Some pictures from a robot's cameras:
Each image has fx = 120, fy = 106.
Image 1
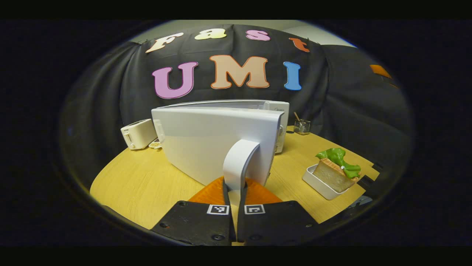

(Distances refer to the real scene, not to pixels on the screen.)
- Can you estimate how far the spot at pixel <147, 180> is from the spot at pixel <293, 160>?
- About 491 mm.
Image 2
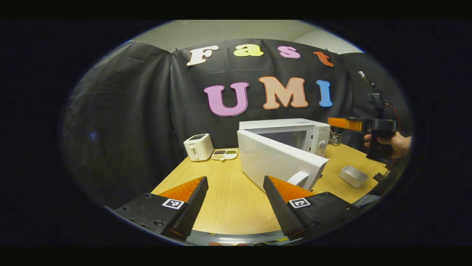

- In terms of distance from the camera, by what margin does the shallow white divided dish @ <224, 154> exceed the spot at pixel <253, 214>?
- About 470 mm.
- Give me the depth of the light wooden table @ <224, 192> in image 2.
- About 370 mm.
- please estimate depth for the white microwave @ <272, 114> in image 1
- About 101 mm.
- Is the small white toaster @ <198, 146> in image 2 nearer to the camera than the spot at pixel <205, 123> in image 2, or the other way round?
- The small white toaster @ <198, 146> in image 2.
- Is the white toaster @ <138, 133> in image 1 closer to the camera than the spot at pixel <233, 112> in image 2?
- Yes.
